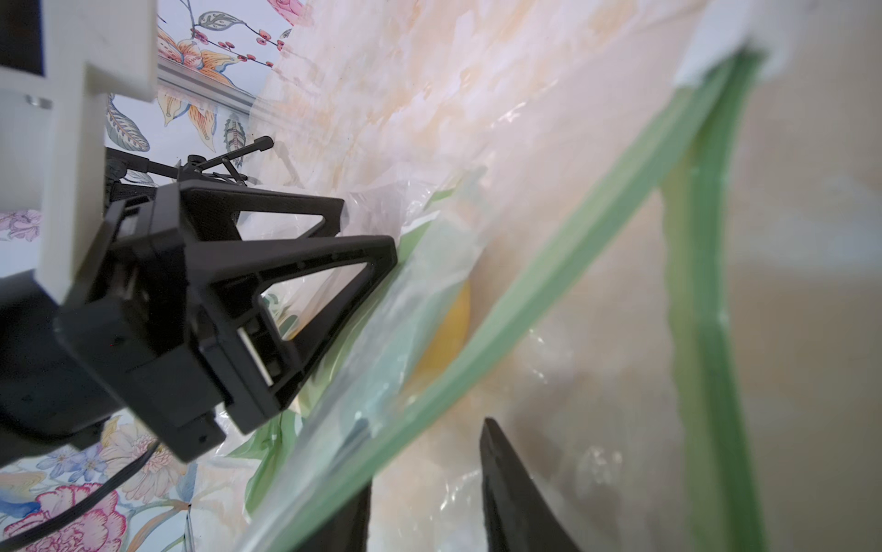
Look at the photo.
Measured at the fingertips, my distance to the green zip strip seen at <724, 504> is 6.8cm.
